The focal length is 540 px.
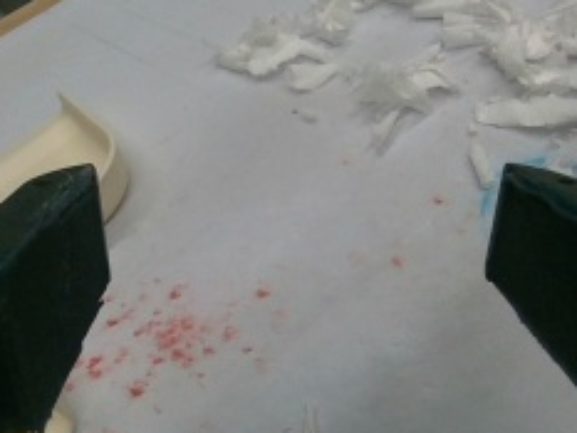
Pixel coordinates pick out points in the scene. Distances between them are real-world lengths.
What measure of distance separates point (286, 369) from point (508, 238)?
83 millimetres

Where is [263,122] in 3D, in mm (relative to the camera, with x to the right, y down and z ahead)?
(-12, -43, 246)

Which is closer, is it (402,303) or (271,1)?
(402,303)

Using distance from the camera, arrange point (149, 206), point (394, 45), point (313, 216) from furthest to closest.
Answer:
point (394, 45) > point (149, 206) > point (313, 216)

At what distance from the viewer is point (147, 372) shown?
0.172 m

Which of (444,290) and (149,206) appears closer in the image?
(444,290)

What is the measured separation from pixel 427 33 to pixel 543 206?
189 mm

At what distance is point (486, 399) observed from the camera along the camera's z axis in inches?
5.60

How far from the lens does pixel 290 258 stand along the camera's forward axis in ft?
0.622

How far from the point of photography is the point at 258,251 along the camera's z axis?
0.195 m

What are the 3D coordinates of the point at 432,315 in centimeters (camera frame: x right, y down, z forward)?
(4.3, 3.0, 16.2)

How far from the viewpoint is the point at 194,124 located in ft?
0.848

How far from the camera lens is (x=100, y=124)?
9.37 inches

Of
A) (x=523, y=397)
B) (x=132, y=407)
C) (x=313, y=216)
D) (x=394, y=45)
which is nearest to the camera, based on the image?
(x=523, y=397)

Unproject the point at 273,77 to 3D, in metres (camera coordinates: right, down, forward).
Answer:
(-0.008, -0.069, 0.269)

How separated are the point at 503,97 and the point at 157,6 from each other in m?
0.247

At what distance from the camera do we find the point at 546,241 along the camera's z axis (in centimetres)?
9.4

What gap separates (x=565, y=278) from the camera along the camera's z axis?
90 mm

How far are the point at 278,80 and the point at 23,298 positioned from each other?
21.0cm

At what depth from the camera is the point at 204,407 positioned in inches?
6.26

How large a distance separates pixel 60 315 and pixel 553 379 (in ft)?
0.405

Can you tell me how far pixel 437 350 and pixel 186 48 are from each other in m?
0.232
